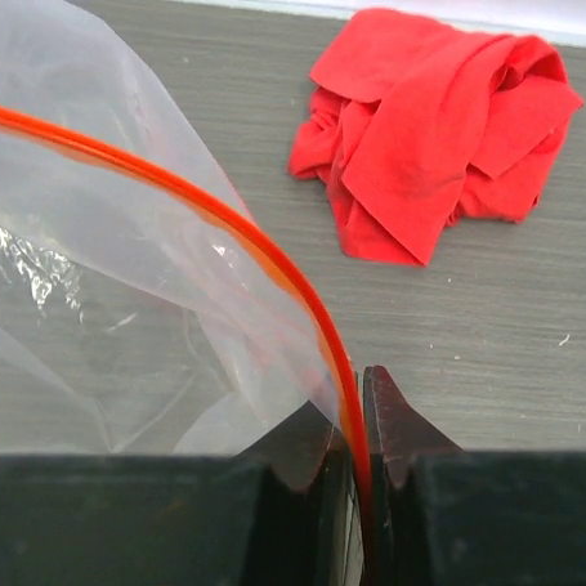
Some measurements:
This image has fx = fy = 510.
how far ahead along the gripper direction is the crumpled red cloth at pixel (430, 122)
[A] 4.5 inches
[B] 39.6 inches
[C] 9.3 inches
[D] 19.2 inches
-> [C]
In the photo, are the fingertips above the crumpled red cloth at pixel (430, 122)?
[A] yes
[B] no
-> [B]
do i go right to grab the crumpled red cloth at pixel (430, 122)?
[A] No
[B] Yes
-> [B]
